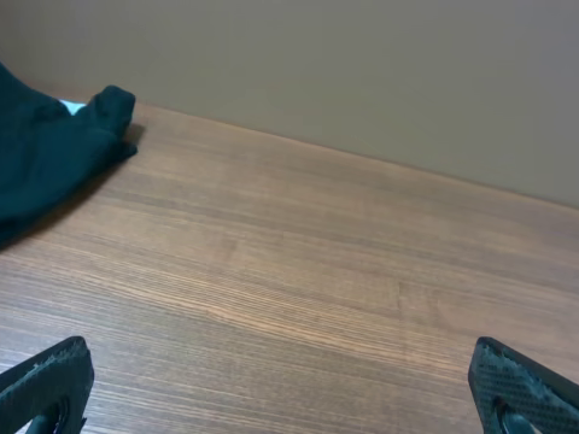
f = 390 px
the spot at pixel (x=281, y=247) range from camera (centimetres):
39.4
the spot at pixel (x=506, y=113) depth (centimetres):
56.0
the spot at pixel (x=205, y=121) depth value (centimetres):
61.0
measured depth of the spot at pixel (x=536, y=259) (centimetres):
47.1
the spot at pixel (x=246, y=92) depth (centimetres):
59.0
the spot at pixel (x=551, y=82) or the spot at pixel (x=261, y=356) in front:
spot at pixel (x=261, y=356)
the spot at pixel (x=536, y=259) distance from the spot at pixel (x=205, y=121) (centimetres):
49.3
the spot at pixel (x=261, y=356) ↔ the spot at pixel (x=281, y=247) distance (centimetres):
13.0
